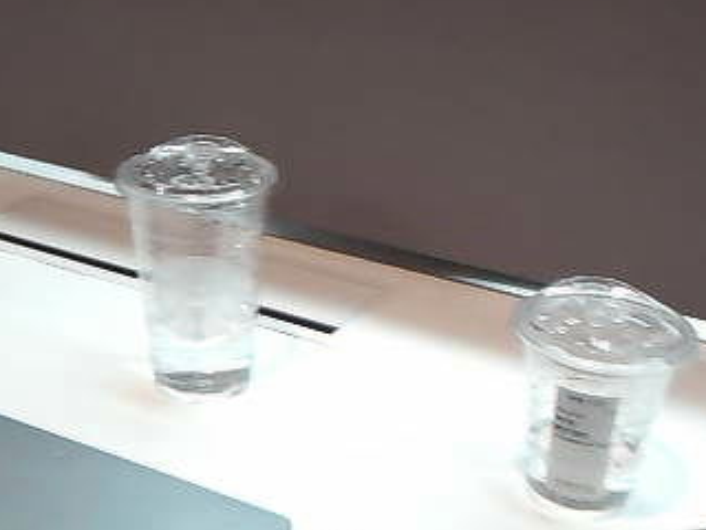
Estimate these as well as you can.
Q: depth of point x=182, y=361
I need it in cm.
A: around 62.7cm
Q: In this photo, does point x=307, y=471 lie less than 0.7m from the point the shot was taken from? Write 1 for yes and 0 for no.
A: 1
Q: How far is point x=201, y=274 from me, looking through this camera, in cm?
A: around 59.6cm
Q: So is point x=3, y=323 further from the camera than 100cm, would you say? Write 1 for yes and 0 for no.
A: 0
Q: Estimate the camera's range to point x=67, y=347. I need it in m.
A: around 0.699m
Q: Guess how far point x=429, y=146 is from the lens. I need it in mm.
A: around 782mm
